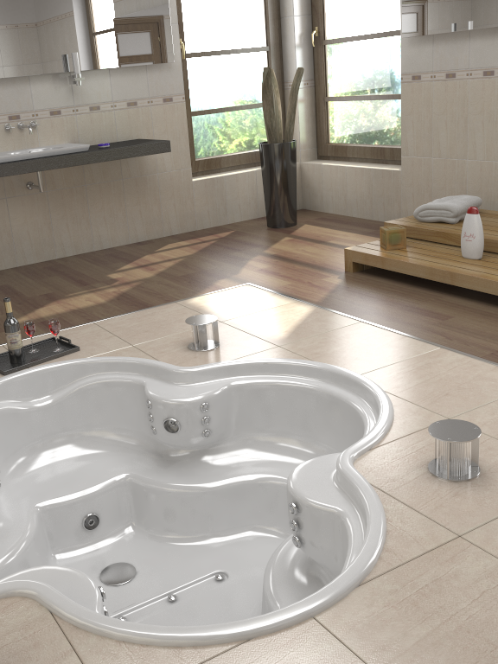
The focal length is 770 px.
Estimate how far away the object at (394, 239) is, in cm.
445.0
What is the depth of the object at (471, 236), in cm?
403.8
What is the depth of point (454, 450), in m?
2.24
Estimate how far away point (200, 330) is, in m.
3.50
